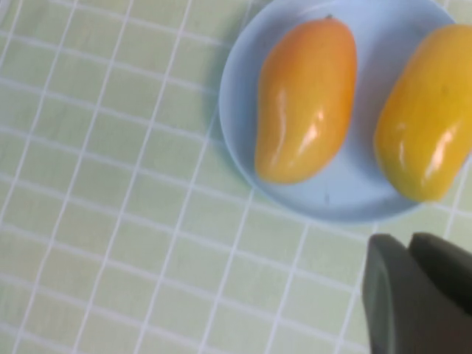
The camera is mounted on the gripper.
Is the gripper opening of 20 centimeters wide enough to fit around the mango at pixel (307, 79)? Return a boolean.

true

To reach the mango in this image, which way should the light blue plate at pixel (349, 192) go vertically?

up

